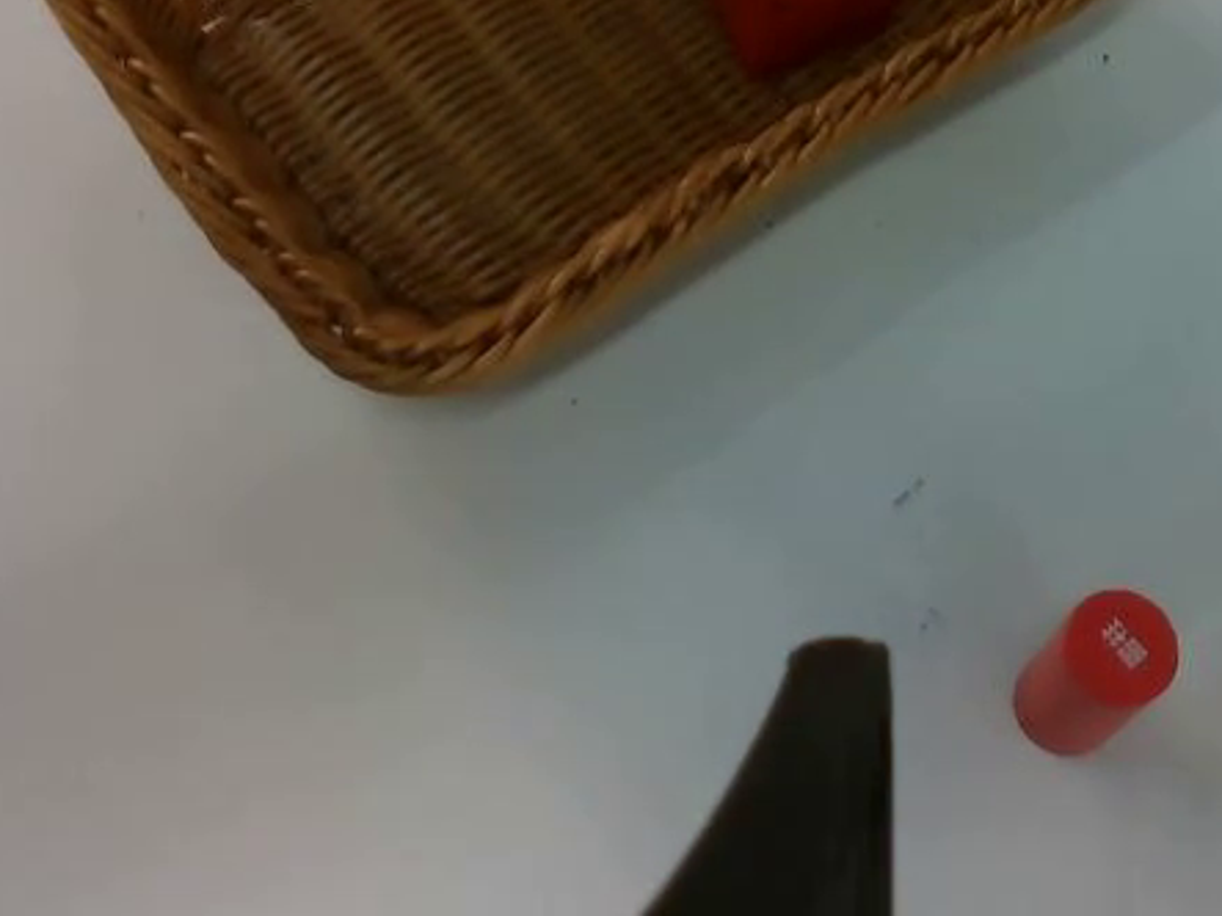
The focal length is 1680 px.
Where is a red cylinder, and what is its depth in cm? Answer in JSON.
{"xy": [1113, 660], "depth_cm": 40.2}
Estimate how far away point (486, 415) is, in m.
0.471
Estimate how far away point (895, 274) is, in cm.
51.2
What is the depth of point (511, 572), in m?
0.451
